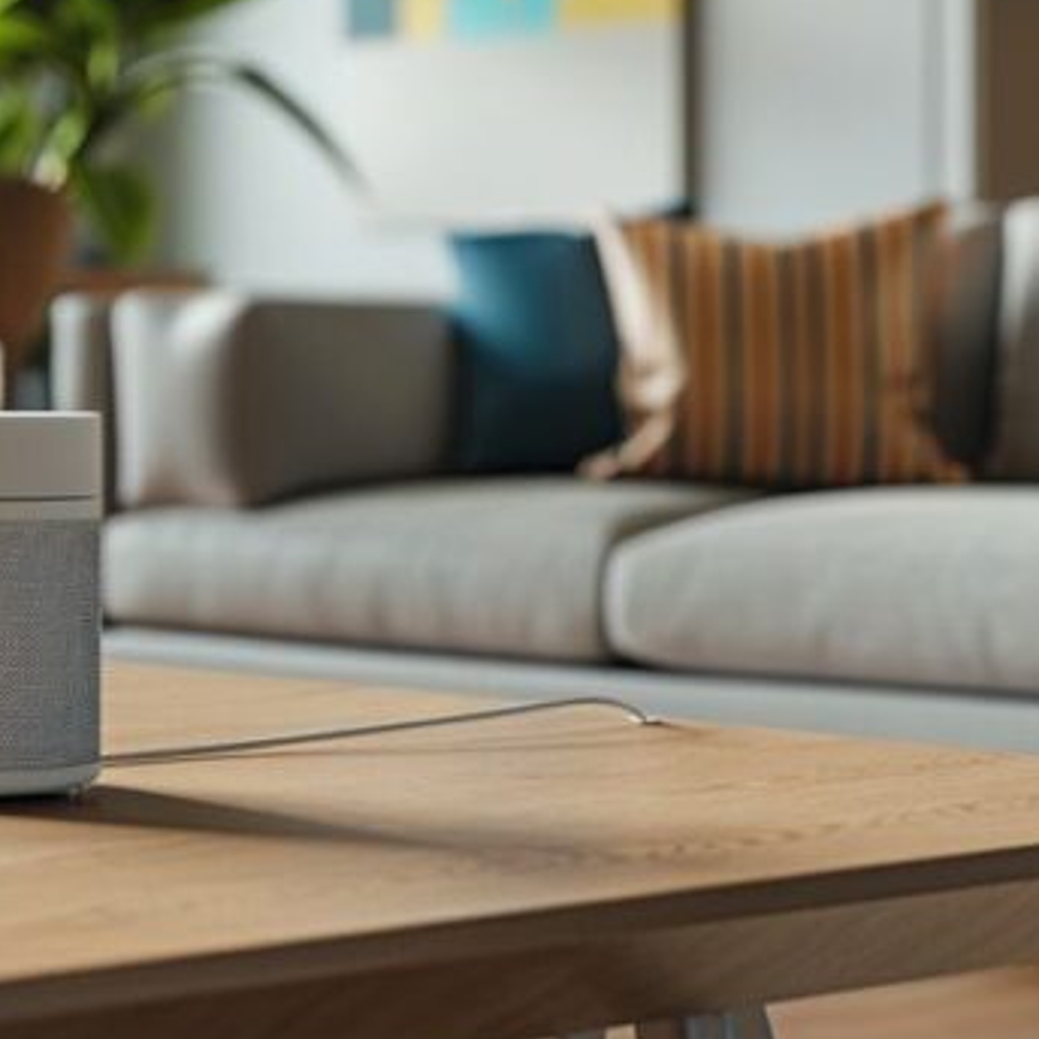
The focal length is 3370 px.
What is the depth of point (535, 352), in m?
4.51
